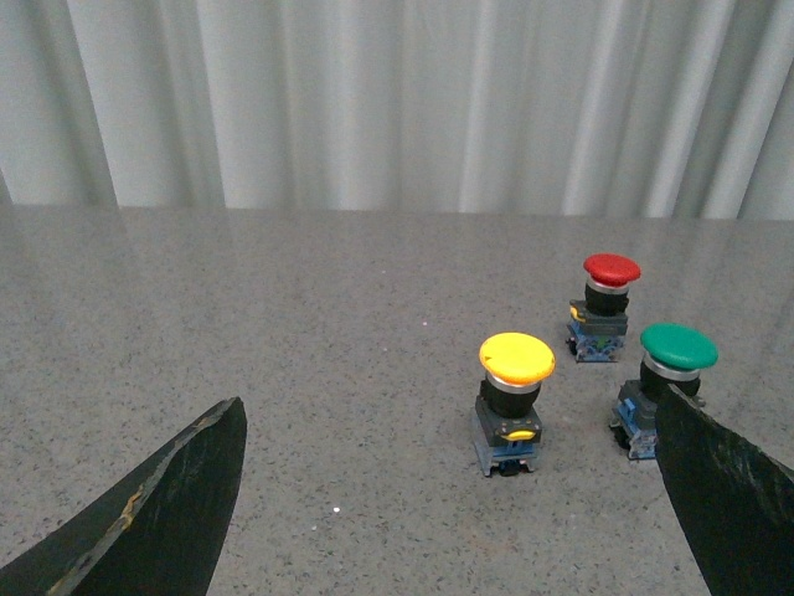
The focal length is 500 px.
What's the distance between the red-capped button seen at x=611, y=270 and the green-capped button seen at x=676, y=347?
Roughly 0.088 metres.
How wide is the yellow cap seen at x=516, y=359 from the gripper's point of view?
Roughly 0.037 metres.
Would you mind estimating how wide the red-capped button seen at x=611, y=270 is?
Roughly 0.037 metres.
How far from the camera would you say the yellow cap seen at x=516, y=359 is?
Roughly 0.254 metres.
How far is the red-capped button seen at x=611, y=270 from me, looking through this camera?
Roughly 0.340 metres.
